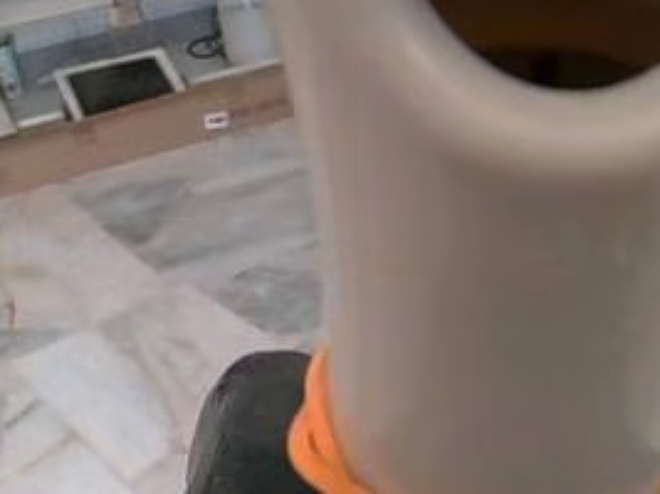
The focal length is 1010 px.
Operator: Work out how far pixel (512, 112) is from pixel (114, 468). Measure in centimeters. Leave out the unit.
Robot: 123.4
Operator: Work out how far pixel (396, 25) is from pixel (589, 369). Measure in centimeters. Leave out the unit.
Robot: 2.5
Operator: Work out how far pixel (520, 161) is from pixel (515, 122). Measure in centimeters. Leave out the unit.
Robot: 0.2
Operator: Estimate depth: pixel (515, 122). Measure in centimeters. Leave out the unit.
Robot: 5.7
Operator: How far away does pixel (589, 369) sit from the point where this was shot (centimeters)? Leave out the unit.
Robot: 6.4
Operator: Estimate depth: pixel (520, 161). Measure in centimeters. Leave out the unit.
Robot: 5.7
